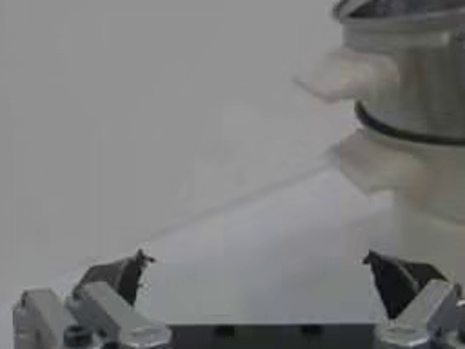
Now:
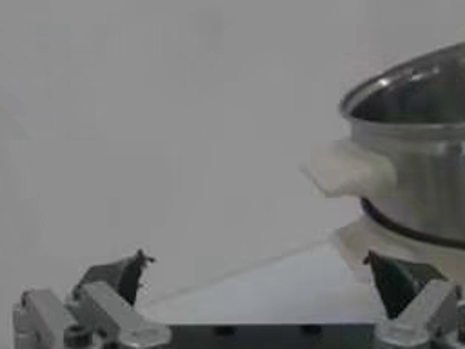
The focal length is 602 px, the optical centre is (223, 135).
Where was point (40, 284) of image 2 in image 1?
[22, 238]
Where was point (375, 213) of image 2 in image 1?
[375, 124]
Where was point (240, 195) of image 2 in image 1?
[224, 136]
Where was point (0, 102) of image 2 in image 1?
out of view
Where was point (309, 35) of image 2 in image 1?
out of view
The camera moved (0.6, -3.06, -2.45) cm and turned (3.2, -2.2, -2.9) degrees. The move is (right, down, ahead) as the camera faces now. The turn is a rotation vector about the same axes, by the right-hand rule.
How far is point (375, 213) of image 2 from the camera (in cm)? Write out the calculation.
Same point in image 1: (375, 124)
Lens distortion: small
With the camera's turn undone = (375, 124) rotated by (-3.2, 2.2, 2.9) degrees = (399, 166)
Shift in y = 166 - 213 = -47 px
Pixels from centre = 166 - 135 = 31 px
Depth = (focal length * move down - pixels from centre * move ahead) / shift = (602 * (-3.06) - 31 * (-2.45)) / (-47) = (-1842.12 - (-75.95)) / (-47) = -1766.17 / (-47) = 37.6 cm
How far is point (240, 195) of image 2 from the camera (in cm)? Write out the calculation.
Same point in image 1: (224, 136)
Lens distortion: small
With the camera's turn undone = (224, 136) rotated by (-3.2, 2.2, 2.9) degrees = (246, 170)
Shift in y = 170 - 195 = -25 px
Pixels from centre = 170 - 135 = 35 px
Depth = (focal length * move down - pixels from centre * move ahead) / shift = (602 * (-3.06) - 35 * (-2.45)) / (-25) = (-1842.12 - (-85.75)) / (-25) = -1756.37 / (-25) = 70.3 cm
